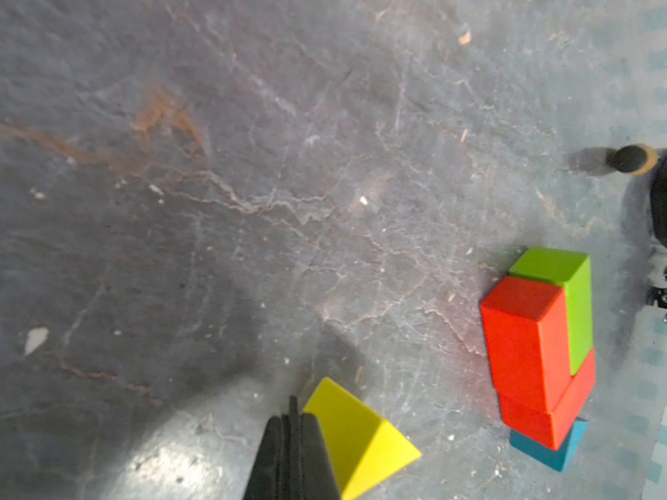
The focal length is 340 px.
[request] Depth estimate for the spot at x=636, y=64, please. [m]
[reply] 0.318
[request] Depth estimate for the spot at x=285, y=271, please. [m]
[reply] 0.112
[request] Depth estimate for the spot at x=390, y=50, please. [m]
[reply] 0.131
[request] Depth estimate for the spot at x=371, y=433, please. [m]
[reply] 0.105
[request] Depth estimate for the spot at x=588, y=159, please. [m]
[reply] 0.274
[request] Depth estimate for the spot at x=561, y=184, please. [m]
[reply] 0.248
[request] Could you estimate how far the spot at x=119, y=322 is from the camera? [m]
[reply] 0.080
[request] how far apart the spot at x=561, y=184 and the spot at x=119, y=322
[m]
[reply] 0.269
